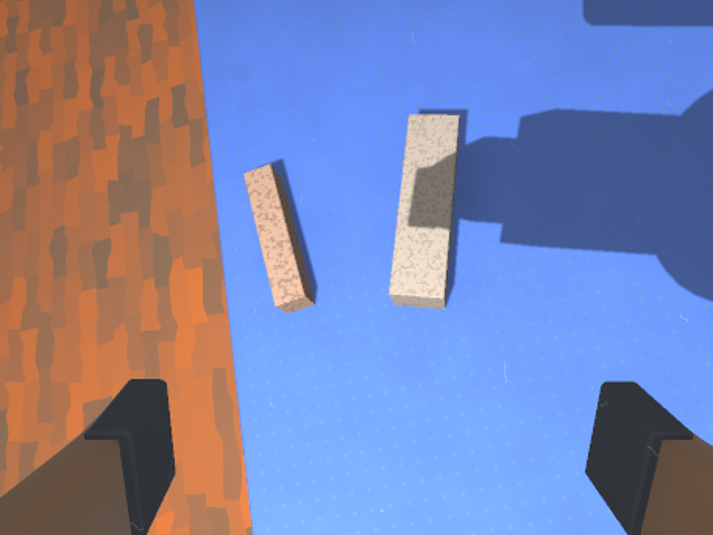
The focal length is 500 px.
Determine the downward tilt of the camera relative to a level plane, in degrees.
70 deg
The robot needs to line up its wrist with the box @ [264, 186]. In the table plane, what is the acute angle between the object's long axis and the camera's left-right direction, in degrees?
74 deg
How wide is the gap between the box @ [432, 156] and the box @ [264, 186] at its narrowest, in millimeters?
64 millimetres
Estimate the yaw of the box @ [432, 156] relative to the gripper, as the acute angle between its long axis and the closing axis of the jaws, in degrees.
83 deg
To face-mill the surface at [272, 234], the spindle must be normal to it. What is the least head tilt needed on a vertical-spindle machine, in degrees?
0 deg
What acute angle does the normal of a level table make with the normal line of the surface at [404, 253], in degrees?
0 deg
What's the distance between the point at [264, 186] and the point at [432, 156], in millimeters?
137 millimetres
